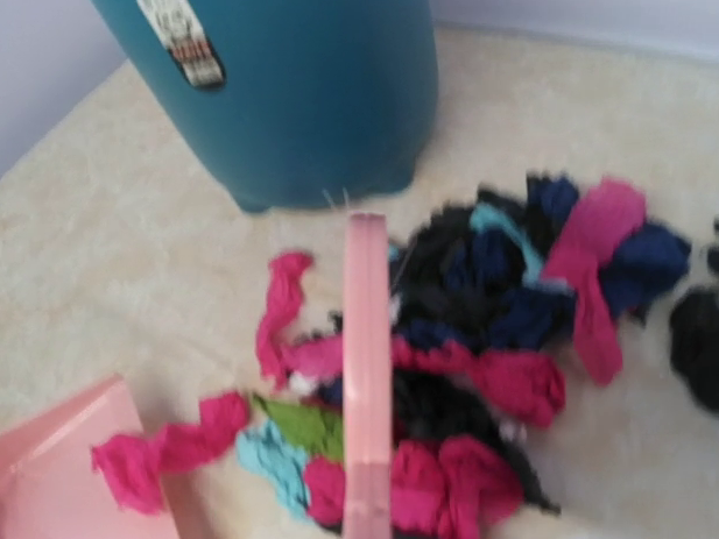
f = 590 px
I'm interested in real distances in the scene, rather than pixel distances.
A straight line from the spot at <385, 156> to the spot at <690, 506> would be 28.7 centimetres long.
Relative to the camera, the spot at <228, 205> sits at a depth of 49.8 centimetres.
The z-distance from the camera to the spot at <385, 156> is 40.9 centimetres.
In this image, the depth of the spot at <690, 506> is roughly 26.3 centimetres.
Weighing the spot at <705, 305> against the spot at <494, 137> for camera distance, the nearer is the spot at <705, 305>.
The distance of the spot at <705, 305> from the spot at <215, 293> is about 32.9 centimetres.
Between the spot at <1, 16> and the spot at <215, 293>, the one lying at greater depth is the spot at <1, 16>.
